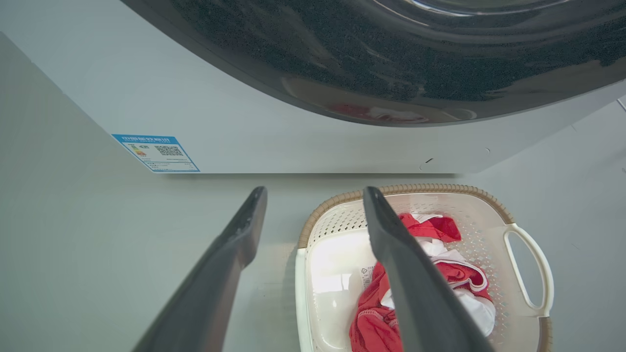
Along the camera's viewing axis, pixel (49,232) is 29.9cm out.
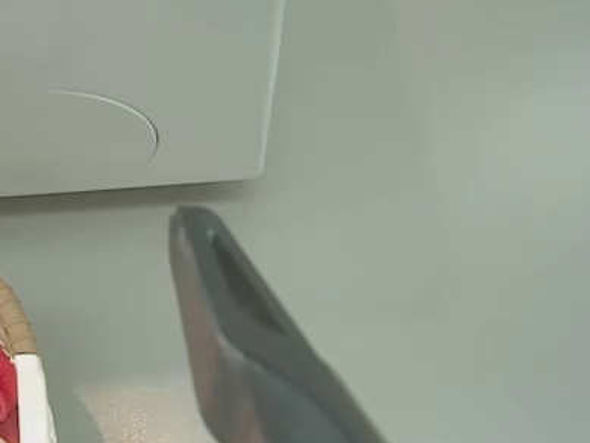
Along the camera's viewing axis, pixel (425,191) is 49.2cm out.
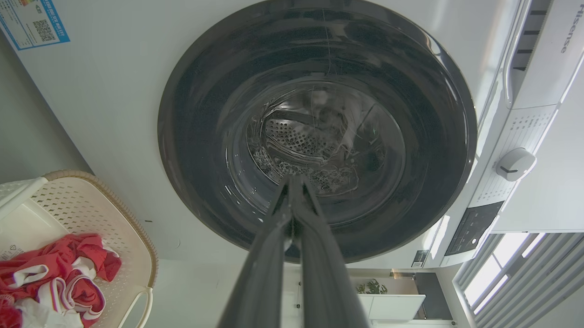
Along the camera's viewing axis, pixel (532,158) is 35.7cm out.
